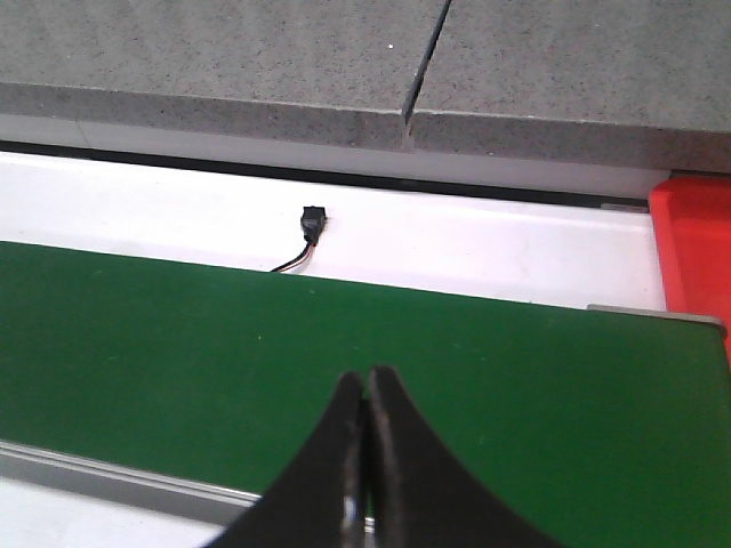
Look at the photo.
lens-to-red tray at (695,246) distance ... 46.6 centimetres.
left or right from the jaws to the red tray at (695,246) ... Right.
